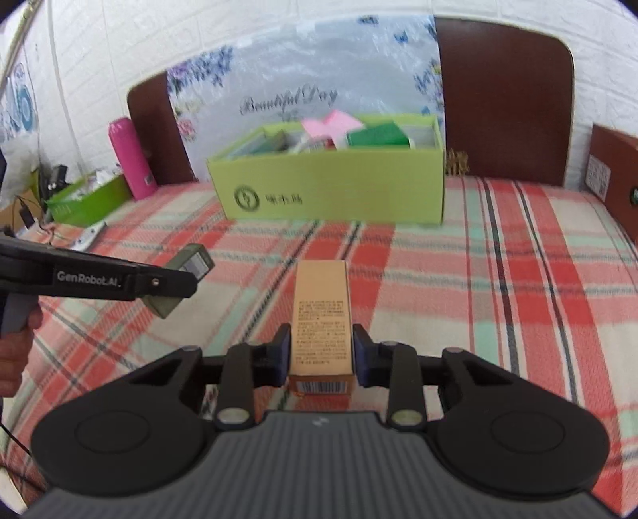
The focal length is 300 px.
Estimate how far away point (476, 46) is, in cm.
28.4
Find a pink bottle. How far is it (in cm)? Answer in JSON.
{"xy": [123, 134], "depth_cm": 49.1}
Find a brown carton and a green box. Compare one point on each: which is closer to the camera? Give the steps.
Brown carton: at (322, 327), depth ≈ 13.2 cm
Green box: at (395, 184), depth ≈ 28.8 cm
Comparison: 13.2 < 28.8
Answer: brown carton
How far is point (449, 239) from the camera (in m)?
0.289
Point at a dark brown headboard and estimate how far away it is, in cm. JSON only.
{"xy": [508, 80], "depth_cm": 29.4}
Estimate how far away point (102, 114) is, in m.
0.571
